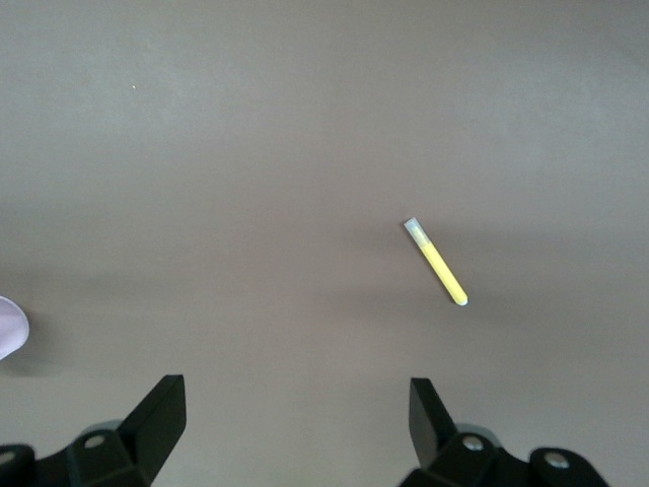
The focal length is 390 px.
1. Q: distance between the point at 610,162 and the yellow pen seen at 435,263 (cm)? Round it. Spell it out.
Twenty-five centimetres
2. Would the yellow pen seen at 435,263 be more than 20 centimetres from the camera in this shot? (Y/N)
Y
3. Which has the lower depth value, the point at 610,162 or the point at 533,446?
The point at 610,162
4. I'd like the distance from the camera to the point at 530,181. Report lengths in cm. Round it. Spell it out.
Forty-eight centimetres
